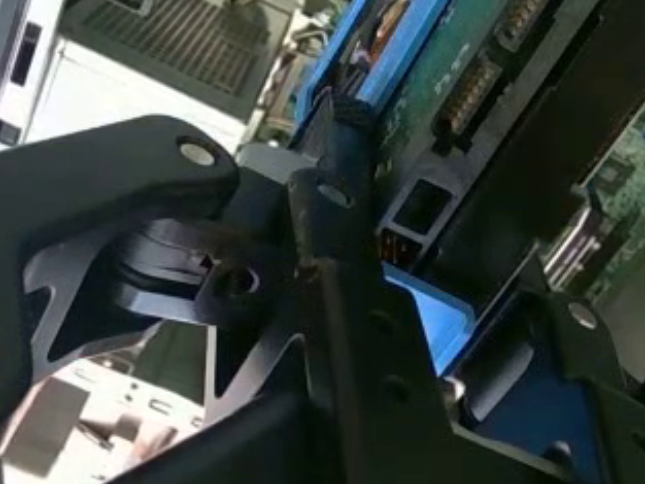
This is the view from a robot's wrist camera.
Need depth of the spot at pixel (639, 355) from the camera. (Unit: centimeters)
45.0cm

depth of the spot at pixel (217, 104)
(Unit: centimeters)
33.0cm

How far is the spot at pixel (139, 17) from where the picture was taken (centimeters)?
36.1cm

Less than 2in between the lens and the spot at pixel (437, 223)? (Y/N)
N

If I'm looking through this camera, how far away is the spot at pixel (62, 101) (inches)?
13.0in

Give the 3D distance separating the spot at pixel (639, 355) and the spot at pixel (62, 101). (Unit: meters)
0.329m

